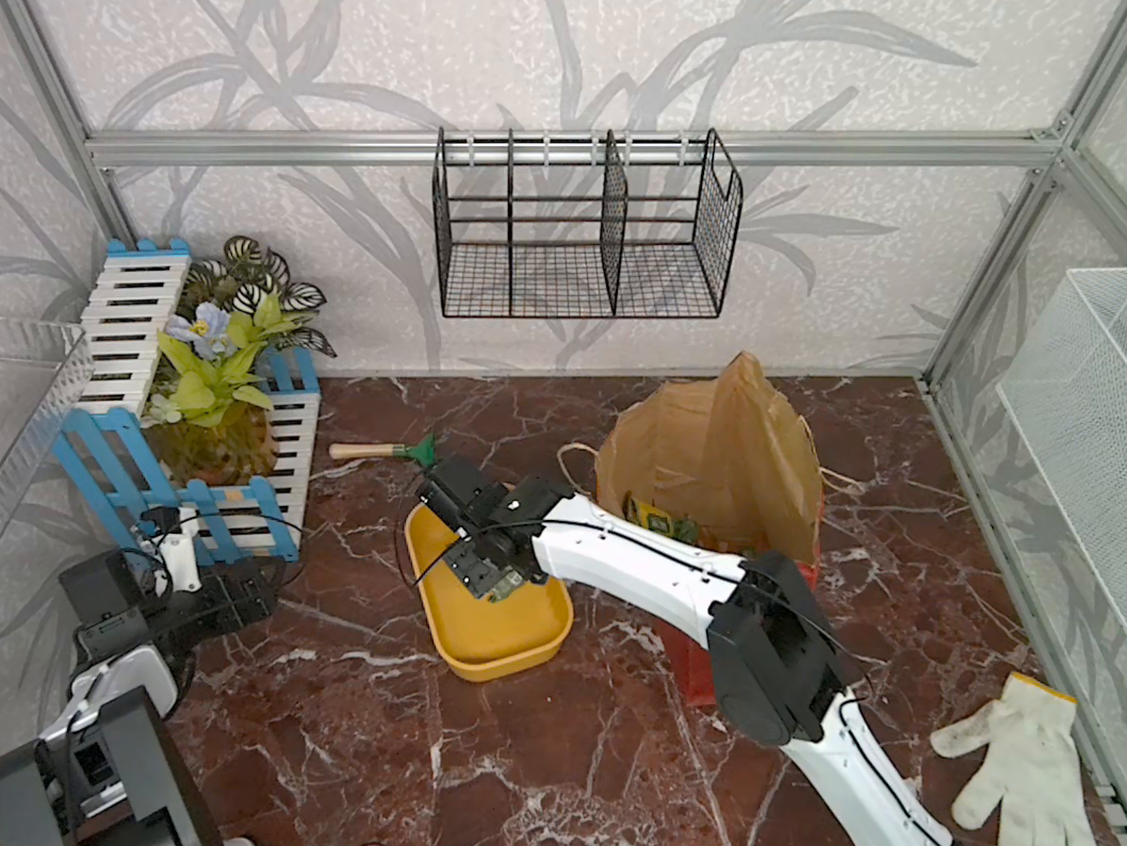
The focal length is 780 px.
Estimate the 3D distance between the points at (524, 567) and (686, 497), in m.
0.422
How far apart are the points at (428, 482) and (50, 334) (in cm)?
48.3
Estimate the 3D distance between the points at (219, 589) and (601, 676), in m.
0.438
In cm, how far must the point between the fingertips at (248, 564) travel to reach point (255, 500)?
7.5
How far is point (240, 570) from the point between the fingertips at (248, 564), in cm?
9.3
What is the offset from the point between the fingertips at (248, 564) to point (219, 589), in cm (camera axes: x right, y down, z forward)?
1.0, 0.9, -10.9
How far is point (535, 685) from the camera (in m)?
0.920
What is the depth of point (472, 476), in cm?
75.9
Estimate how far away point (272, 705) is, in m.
0.906
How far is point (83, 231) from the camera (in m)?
0.997
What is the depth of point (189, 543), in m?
0.818
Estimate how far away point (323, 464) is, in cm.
112.6
